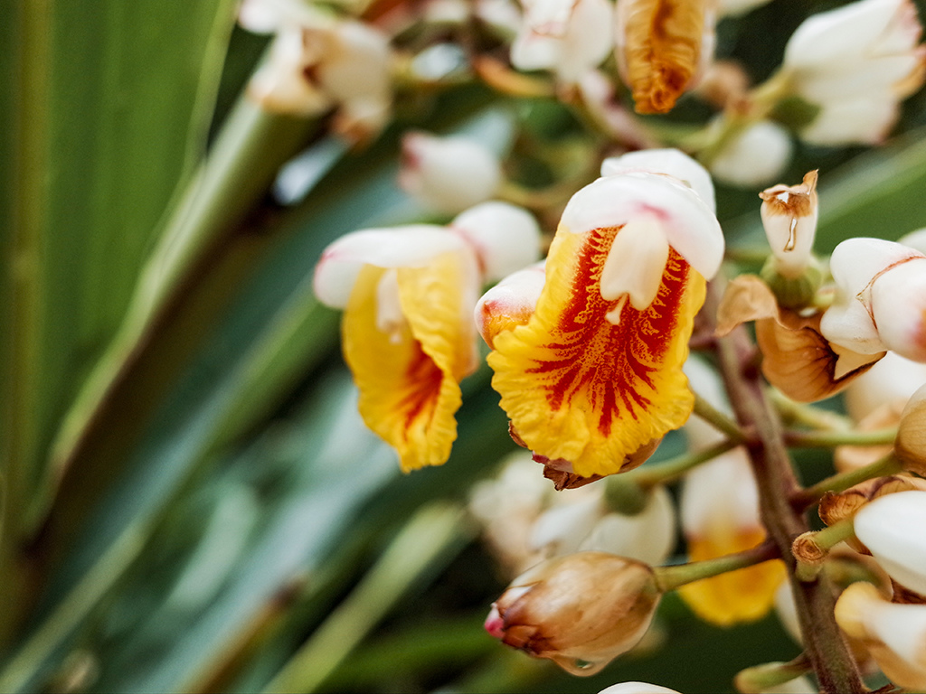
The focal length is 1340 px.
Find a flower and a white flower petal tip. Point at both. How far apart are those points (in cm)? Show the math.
Flower: pixel (608, 323), depth ≈ 19.5 cm
White flower petal tip: pixel (653, 203), depth ≈ 18.6 cm
Offset in the image plane ≈ 1.7 cm
Depth offset = 19.5 - 18.6 = 0.9 cm
Distance = √(offset in the image plane² + depth offset²) = √(1.7² + 0.9²) = 1.9 cm
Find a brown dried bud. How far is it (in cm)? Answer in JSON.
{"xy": [578, 609], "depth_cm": 20.2}
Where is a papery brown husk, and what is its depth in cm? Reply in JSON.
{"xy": [791, 343], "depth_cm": 20.3}
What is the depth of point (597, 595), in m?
0.204
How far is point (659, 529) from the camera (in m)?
0.254
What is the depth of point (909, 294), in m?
0.184
